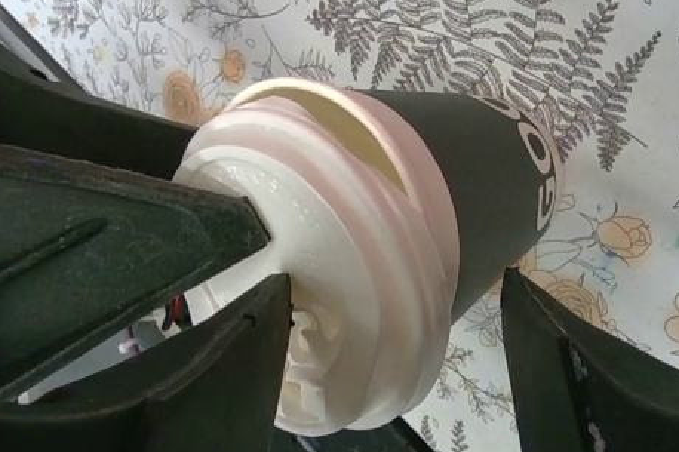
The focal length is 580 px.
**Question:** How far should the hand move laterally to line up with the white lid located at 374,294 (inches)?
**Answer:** 0.2 inches left

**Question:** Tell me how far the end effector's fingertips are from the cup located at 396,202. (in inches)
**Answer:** ~1.2 inches

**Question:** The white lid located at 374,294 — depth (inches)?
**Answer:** ~4.9 inches

